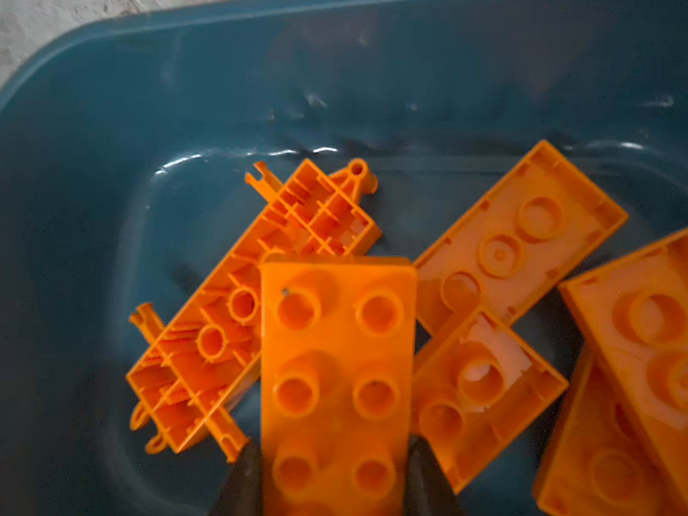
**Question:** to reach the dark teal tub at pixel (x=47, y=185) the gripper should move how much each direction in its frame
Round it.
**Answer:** 9 cm to the left; 3 cm up; 7 cm forward

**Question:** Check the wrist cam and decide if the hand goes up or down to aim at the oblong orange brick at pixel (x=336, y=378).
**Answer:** Up

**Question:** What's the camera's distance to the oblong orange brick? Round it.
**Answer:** Approx. 8 cm

